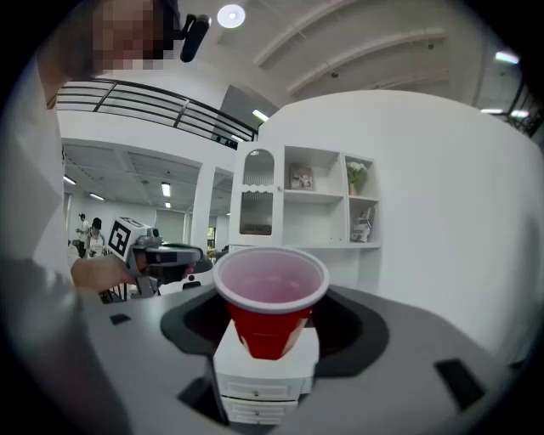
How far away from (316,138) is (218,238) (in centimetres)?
317.1

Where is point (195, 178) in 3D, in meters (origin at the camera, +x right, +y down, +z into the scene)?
(-1.843, -0.930, 2.727)

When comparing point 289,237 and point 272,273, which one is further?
point 289,237

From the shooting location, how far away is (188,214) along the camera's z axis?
3.764m

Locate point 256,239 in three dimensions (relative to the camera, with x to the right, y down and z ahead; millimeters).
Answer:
(-94, 119, 702)

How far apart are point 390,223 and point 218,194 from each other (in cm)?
338.2

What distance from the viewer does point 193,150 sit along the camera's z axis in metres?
1.717

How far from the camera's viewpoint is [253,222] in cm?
72.0

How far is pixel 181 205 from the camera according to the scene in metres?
3.774

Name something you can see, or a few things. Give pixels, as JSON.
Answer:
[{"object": "cup", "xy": [270, 297]}]

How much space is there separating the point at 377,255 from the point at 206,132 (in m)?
3.062

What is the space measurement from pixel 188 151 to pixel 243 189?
172.5 centimetres

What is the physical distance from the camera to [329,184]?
38.27 inches

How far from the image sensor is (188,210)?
3759 mm

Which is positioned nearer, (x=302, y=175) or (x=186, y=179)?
(x=302, y=175)

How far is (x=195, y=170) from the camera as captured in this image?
244.6 centimetres

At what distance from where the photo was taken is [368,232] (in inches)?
30.09

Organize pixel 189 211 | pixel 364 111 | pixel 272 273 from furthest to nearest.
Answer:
pixel 189 211, pixel 364 111, pixel 272 273
